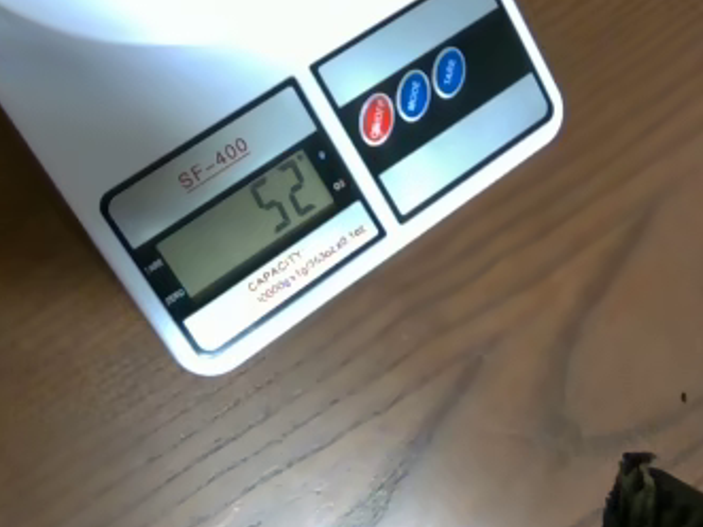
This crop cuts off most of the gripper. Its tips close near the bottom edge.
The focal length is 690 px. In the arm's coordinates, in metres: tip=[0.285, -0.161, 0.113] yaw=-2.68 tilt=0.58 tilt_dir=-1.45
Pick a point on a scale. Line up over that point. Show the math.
Scale: pixel (9, 28)
Spot straight below the gripper: (201, 406)
Gap right in the image ≈ -0.055 m
Gap up in the image ≈ 0.101 m
Image right, in the arm's axes = (cos(yaw), sin(yaw)) = (cos(-2.68), sin(-2.68)) = (-0.895, -0.445)
Image up, in the arm's axes = (-sin(yaw), cos(yaw)) = (0.445, -0.895)
Move = gap right × image right + gap up × image up = -0.055 × (-0.895, -0.445) + 0.101 × (0.445, -0.895) = (0.094, -0.066) m
Goal = tip + move = (0.285, -0.161) + (0.094, -0.066) = (0.379, -0.227) m
Distance to move = √(0.094² + (-0.066)²) = 0.115 m
Lined up before moving (within 0.02 m)? 0.115 ≥ 0.02, so no
